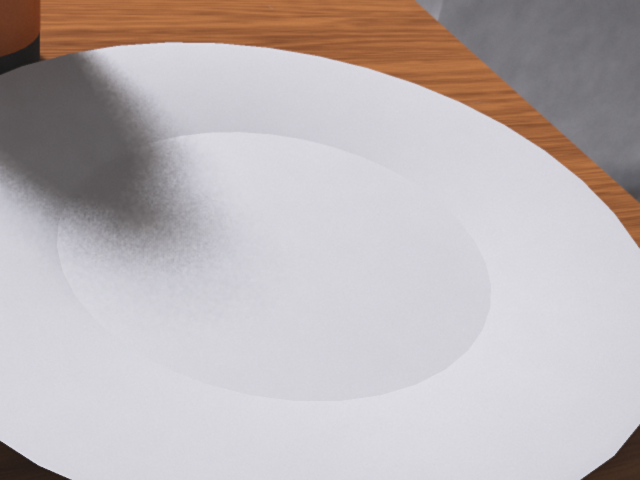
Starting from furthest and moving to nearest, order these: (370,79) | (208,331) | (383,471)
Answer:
(370,79) → (208,331) → (383,471)

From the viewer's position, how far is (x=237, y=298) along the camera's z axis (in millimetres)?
269

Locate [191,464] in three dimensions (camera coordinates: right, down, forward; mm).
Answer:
(-28, 49, 207)

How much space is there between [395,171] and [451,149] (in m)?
0.024

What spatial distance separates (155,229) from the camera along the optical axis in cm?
28.8

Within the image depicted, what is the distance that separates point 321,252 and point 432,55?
0.599 ft

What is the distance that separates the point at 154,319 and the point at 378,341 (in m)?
0.062

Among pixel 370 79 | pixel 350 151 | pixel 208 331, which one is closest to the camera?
pixel 208 331

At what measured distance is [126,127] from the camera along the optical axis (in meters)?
0.327

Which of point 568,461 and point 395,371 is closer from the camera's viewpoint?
point 568,461

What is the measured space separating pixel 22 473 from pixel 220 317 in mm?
69

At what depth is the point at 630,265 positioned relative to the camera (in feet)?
0.985

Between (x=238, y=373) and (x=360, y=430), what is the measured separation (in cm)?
3.6

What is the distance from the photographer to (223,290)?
27.0 centimetres

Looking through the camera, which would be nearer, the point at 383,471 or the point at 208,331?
the point at 383,471

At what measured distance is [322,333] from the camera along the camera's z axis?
0.263 m

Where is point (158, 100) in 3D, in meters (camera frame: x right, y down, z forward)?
(-0.058, -0.050, 0.341)

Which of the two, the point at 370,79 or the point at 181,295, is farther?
the point at 370,79

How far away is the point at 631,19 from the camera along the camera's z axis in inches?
58.78

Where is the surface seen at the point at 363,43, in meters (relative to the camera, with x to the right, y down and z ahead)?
(0.020, -0.091, 0.441)

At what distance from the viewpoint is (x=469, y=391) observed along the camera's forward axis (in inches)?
9.80

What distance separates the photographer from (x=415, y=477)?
21.5 cm

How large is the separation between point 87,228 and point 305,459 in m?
0.108
